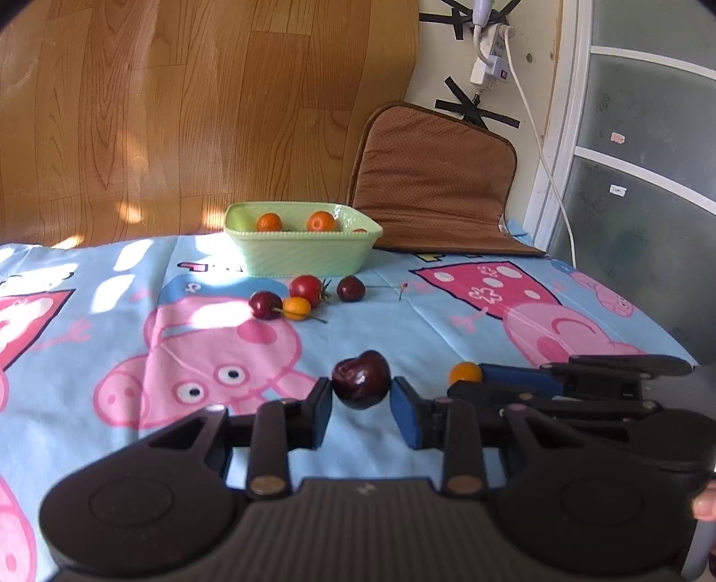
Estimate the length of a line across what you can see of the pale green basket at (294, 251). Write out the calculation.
True size ≈ 14.9 cm
Opposite edges: (232, 239), (376, 239)
Apparent size = 376 - 232 = 144 px
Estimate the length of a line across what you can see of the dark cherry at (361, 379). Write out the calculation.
True size ≈ 2.3 cm
Opposite edges: (353, 357), (371, 405)
Apparent size = sqrt((371 - 353)^2 + (405 - 357)^2) = 51 px
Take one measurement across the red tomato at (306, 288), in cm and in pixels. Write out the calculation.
True size ≈ 3.2 cm
Opposite edges: (292, 280), (323, 298)
Apparent size = sqrt((323 - 292)^2 + (298 - 280)^2) = 36 px
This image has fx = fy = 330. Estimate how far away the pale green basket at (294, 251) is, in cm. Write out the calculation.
Depth = focal length * true size / apparent size = 330 * 14.9 / 144 = 34.1 cm
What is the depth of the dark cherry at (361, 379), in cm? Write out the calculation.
Depth = focal length * true size / apparent size = 330 * 2.3 / 51 = 14.9 cm
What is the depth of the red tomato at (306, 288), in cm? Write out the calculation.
Depth = focal length * true size / apparent size = 330 * 3.2 / 36 = 29.3 cm
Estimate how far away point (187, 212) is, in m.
0.458
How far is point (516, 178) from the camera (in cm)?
69.3
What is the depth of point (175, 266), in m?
0.331
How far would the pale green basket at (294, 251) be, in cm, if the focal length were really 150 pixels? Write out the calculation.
Depth = focal length * true size / apparent size = 150 * 14.9 / 144 = 15.5 cm
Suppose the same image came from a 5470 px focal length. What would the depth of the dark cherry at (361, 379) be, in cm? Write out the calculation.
Depth = focal length * true size / apparent size = 5470 * 2.3 / 51 = 246.7 cm
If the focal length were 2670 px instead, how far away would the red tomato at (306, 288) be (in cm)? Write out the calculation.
Depth = focal length * true size / apparent size = 2670 * 3.2 / 36 = 237.3 cm
